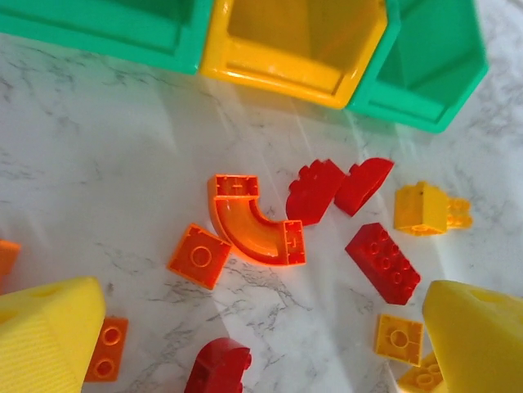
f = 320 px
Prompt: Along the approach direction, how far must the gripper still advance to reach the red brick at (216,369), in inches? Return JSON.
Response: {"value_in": 1.4}

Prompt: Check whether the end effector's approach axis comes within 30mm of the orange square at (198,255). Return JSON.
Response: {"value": false}

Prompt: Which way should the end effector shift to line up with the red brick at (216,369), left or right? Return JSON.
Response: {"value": "left"}

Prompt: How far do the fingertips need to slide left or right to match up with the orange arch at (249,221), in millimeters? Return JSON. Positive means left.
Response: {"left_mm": 11}

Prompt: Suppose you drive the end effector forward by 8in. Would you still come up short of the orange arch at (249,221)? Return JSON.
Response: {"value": false}

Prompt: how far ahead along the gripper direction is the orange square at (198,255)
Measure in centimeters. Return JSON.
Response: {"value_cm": 8.7}

